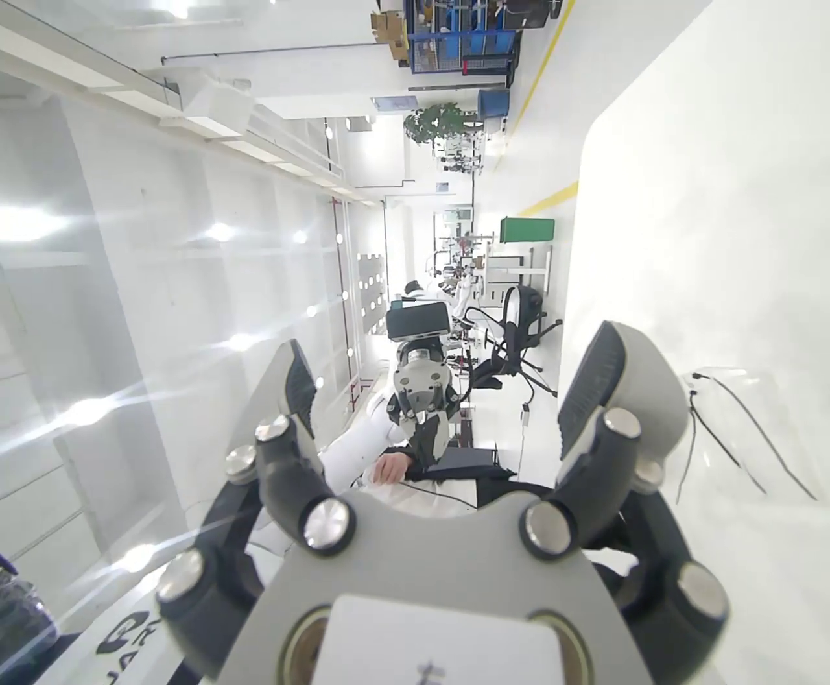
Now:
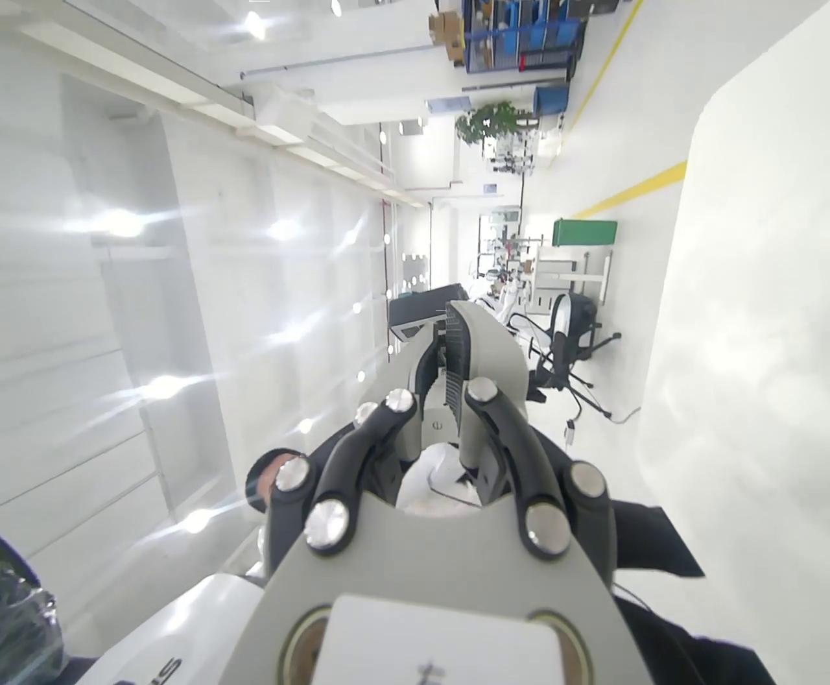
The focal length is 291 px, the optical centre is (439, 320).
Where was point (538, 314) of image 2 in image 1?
[491, 307]
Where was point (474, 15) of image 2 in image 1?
[416, 17]
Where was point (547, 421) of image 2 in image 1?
[504, 406]
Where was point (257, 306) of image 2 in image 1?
[196, 313]
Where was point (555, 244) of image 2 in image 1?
[502, 241]
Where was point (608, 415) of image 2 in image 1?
[556, 394]
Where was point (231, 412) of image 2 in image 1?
[173, 430]
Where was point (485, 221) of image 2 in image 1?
[439, 219]
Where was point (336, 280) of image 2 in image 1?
[287, 282]
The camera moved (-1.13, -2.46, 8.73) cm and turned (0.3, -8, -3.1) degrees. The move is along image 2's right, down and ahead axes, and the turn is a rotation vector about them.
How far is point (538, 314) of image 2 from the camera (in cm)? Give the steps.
In image 1: (491, 307)
Lens distortion: small
With the camera's turn undone = (491, 307) rotated by (-0.3, 8, 3.1) degrees = (535, 312)
Parallax in x = 535 - 538 = -3 px, too small to triangulate
Estimated depth ≈ 377.1 cm
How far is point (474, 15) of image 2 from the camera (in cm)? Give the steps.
In image 1: (416, 17)
Lens distortion: small
With the camera's turn undone = (416, 17) rotated by (-0.3, 8, 3.1) degrees = (473, 20)
Parallax in y = 20 - 15 = 5 px, too small to triangulate
Estimated depth ≈ 373.6 cm
